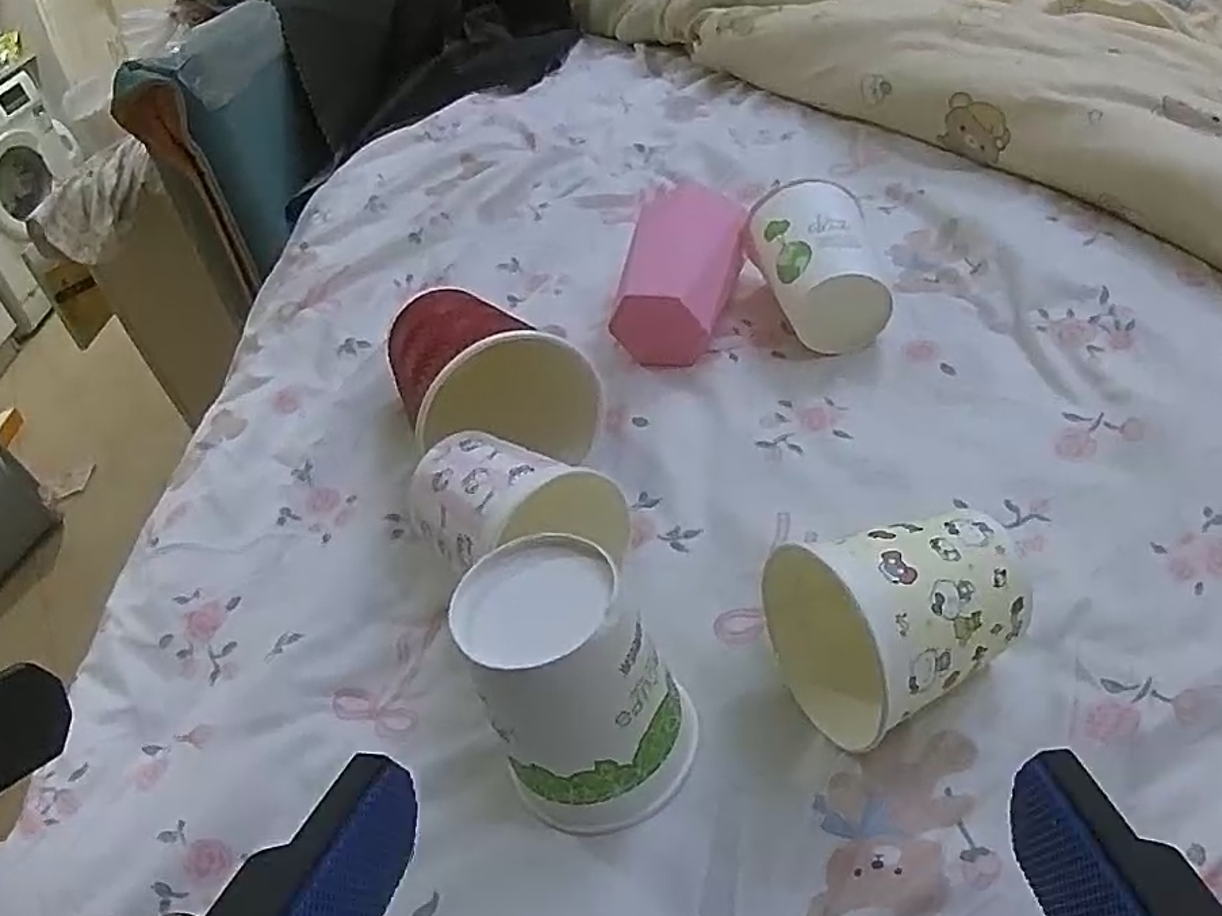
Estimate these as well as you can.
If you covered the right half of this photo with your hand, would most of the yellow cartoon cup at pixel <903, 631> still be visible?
no

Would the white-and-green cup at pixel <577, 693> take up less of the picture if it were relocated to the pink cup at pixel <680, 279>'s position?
yes

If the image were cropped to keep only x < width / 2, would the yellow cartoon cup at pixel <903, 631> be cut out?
yes

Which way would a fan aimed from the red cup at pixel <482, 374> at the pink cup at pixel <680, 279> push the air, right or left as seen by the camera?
right

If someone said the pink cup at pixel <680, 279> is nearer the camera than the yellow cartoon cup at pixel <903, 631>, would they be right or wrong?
wrong

